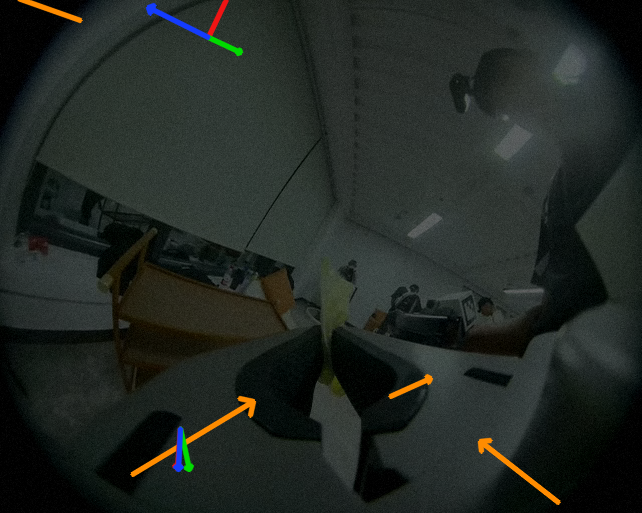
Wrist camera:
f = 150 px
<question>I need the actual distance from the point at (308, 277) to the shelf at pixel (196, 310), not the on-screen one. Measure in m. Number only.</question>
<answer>3.13</answer>
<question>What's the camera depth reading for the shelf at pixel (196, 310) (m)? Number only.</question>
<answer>0.42</answer>
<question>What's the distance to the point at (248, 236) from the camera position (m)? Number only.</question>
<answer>1.50</answer>
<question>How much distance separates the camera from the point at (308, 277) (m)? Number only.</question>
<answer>3.53</answer>
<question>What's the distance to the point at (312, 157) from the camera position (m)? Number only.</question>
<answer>1.82</answer>
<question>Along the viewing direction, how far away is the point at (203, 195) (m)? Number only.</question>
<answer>0.84</answer>
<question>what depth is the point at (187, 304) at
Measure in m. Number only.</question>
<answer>0.41</answer>
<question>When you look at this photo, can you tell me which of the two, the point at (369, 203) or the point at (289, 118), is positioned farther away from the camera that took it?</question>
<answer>point at (369, 203)</answer>
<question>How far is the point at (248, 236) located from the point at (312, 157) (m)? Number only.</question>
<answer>1.31</answer>
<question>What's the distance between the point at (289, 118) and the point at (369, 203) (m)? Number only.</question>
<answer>2.66</answer>
